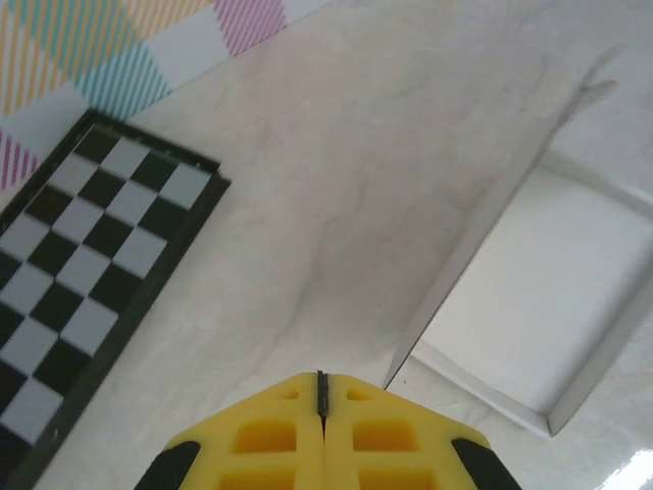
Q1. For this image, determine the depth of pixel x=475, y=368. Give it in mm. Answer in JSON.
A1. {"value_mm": 364}

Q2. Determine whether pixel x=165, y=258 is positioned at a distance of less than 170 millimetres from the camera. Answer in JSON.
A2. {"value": false}

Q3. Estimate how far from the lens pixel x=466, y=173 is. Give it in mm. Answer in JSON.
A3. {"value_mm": 437}

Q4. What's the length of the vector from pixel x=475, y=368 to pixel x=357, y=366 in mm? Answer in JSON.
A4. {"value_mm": 108}

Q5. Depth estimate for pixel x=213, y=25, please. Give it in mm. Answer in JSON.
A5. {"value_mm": 468}

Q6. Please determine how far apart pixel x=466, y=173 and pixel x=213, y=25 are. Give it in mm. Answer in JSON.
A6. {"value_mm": 339}

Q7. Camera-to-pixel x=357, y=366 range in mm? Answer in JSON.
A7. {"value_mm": 372}

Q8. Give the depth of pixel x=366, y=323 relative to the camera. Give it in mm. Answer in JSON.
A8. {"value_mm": 386}

